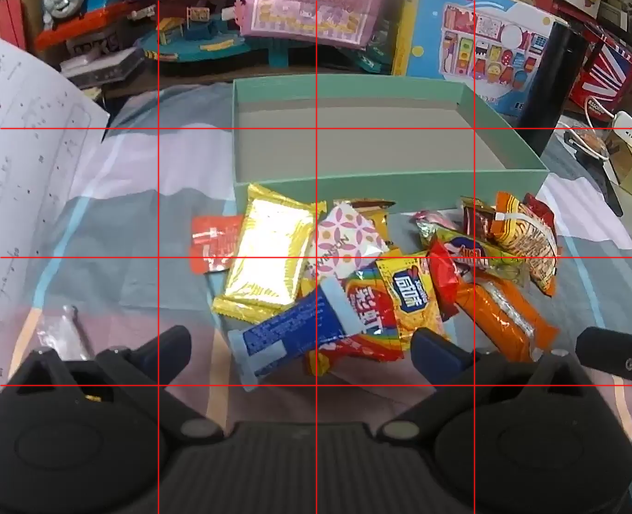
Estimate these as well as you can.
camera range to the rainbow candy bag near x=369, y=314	0.268 m.
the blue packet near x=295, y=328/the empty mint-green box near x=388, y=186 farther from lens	The empty mint-green box.
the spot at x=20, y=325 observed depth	0.251 m.
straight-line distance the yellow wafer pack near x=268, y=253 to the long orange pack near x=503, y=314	0.217 m.
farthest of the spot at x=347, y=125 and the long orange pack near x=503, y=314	The spot at x=347, y=125.
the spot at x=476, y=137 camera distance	0.485 m.
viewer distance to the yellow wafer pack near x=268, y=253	0.274 m.
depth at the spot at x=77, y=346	0.233 m.
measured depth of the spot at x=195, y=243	0.309 m.
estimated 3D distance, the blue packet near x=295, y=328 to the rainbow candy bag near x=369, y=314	0.060 m.
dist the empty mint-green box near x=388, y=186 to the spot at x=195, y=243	0.194 m.
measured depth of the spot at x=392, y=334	0.255 m.
